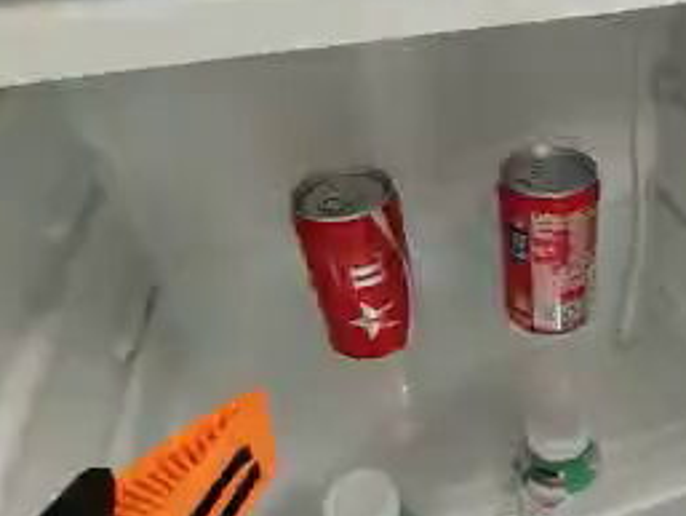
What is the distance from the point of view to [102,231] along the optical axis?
43.8cm

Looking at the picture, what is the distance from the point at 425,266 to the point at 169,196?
187 millimetres

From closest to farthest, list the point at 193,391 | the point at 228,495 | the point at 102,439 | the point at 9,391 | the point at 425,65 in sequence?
the point at 228,495
the point at 9,391
the point at 102,439
the point at 425,65
the point at 193,391

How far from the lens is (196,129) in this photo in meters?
0.456

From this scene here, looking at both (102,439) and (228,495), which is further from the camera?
(102,439)

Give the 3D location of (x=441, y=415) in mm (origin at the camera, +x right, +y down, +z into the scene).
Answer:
(85, 138, 550)

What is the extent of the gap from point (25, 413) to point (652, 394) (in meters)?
0.449

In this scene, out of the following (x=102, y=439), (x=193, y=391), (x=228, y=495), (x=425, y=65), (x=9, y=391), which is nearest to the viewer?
(x=228, y=495)

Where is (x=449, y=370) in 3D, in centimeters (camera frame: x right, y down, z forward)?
(9.4, 10.1, 56.4)

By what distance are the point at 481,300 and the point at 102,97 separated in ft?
0.995

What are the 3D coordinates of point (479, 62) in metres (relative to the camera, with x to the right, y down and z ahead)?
(0.093, -0.135, 0.439)

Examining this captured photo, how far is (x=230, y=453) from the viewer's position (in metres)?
0.167

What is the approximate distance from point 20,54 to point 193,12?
3.6 cm

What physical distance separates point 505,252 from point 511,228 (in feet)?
0.071

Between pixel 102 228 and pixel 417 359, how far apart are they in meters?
0.257

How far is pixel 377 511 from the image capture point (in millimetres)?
359

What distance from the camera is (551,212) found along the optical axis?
328mm

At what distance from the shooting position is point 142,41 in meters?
0.159

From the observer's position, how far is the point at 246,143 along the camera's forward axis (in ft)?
1.520

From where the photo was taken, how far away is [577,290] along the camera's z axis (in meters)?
0.359

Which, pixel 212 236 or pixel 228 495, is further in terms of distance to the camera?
pixel 212 236

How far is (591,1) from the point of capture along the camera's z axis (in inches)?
6.10

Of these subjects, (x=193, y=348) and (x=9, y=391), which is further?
(x=193, y=348)
